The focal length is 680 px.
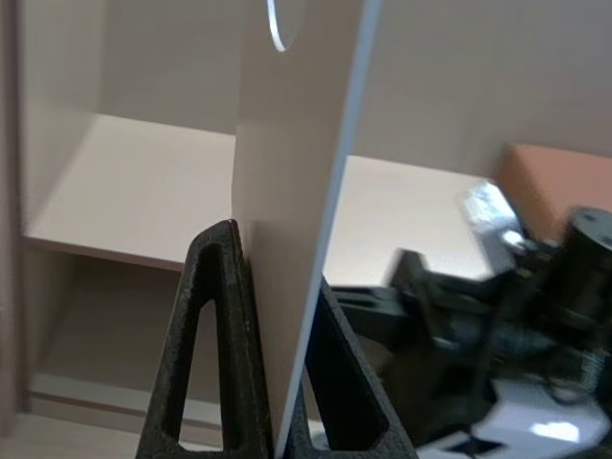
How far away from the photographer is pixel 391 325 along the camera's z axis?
38.9cm

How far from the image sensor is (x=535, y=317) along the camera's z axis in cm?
38.2

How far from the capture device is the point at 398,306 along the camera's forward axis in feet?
1.288

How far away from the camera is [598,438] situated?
394 mm

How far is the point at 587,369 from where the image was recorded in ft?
1.274

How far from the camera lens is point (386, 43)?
4.089 ft

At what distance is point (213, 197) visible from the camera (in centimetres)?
118.0
